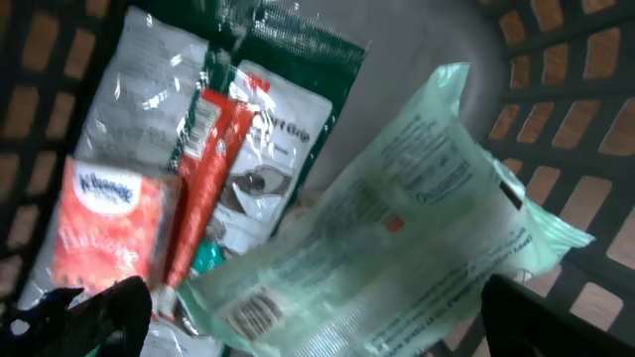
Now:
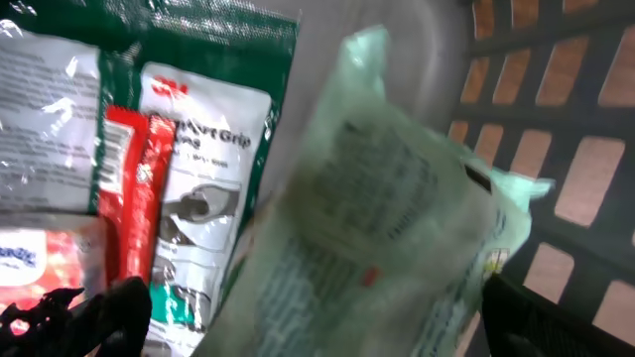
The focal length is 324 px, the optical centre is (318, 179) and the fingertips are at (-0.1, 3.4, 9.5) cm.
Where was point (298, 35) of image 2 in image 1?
[363, 60]
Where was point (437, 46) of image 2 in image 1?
[476, 90]
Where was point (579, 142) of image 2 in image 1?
[580, 179]
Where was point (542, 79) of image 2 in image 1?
[558, 129]
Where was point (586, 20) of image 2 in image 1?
[601, 87]
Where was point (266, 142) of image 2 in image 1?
[321, 141]
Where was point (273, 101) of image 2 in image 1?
[333, 109]
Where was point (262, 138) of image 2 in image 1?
[318, 137]
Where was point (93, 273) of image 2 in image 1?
[167, 219]
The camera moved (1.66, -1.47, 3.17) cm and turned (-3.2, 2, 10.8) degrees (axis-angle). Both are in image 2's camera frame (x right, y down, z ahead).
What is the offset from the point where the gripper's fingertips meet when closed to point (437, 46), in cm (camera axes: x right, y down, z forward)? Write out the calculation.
In image 1: (476, 90)
Lens distortion: small
With the camera's turn undone = (476, 90) rotated by (3.2, -2, -10.8) degrees = (444, 45)
Parallax in x = 444 - 437 = 7 px, too small to triangulate
Depth ≈ 16.8 cm
Right of the camera = (x - centre x) · depth / focal length = (437 - 318) · 16.8 / 324 = 6.2 cm
Down from the camera = (y - centre y) · depth / focal length = (46 - 179) · 16.8 / 324 = -6.9 cm
From the fingertips = (right, down, depth) - fingertips = (6.2, -6.9, 16.8) - (-0.1, 3.4, 9.5) = (6.3, -10.3, 7.3) cm
Between the fingers? no
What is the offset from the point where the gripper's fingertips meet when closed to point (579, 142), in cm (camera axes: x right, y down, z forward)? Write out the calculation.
In image 1: (580, 179)
Lens distortion: small
With the camera's turn undone = (580, 179) rotated by (3.2, -2, -10.8) degrees = (557, 114)
Parallax in y = 114 - 142 = -28 px
Pixels from centre = 114 - 179 = -65 px
Depth = (focal length · move down - pixels from centre · move ahead) / parallax = (324 · (-1.47) - (-65) · 3.17) / (-28) = (-476.28 - (-206.05)) / (-28) = -270.23 / (-28) = 9.7 cm
Right of the camera = (x - centre x) · depth / focal length = (579 - 318) · 9.7 / 324 = 7.8 cm
Down from the camera = (y - centre y) · depth / focal length = (142 - 179) · 9.7 / 324 = -1.1 cm
From the fingertips = (right, down, depth) - fingertips = (7.8, -1.1, 9.7) - (-0.1, 3.4, 9.5) = (7.9, -4.5, 0.2) cm
Between the fingers? no
